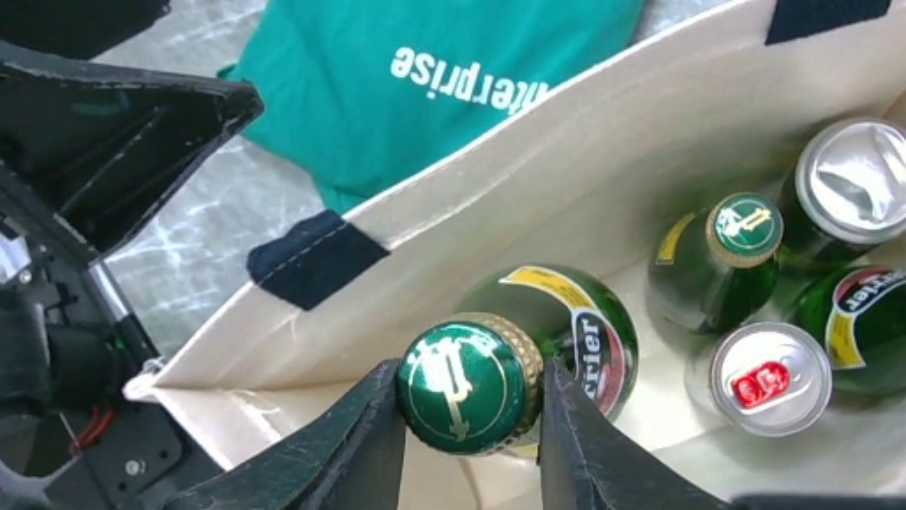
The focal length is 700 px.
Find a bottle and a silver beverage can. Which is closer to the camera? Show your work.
Bottle: pixel (563, 318), depth ≈ 19.9 cm
Silver beverage can: pixel (762, 376), depth ≈ 31.1 cm
Comparison: 19.9 < 31.1
Answer: bottle
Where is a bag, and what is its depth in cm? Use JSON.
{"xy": [712, 108], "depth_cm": 28.2}
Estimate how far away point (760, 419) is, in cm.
30.9
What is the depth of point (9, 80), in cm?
19.1
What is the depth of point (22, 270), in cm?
53.8
